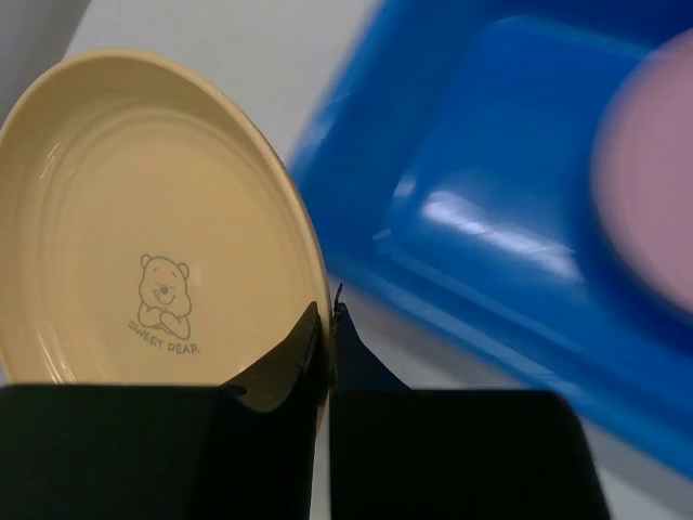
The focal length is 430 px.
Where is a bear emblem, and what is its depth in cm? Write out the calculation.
Location: (165, 309)
Endpoints: (164, 330), (167, 258)
Size in the image = √((167 − 164)² + (330 − 258)²) = 72 px
Actual size ≈ 3.3 cm
Distance from the camera = focal length × actual size / size in the image = 430 × 3.3 / 72 = 19.7 cm
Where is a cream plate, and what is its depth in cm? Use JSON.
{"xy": [159, 254], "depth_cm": 18.4}
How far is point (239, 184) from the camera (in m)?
0.161
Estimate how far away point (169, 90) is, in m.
0.153
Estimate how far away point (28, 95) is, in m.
0.165
